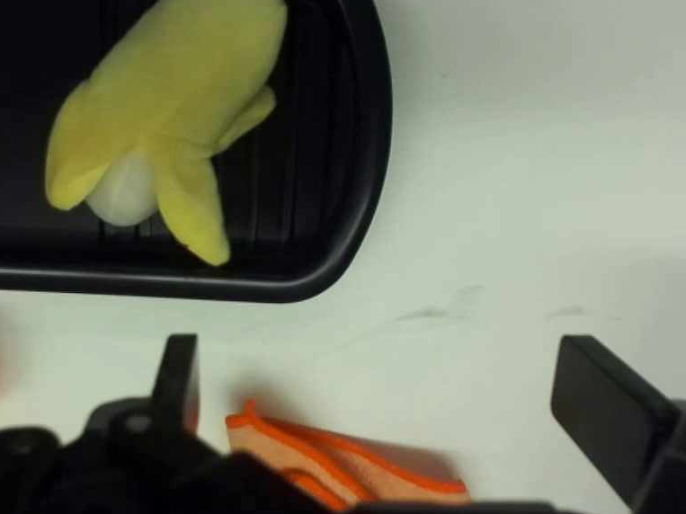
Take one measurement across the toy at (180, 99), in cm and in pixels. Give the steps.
Real size ≈ 7.6 cm
Edge pixels: (92, 73), (261, 123)
Size in the image = √((261 - 92)² + (123 - 73)²) = 176 px
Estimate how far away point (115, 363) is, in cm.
34.1
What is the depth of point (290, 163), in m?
0.314
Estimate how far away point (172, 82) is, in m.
0.249
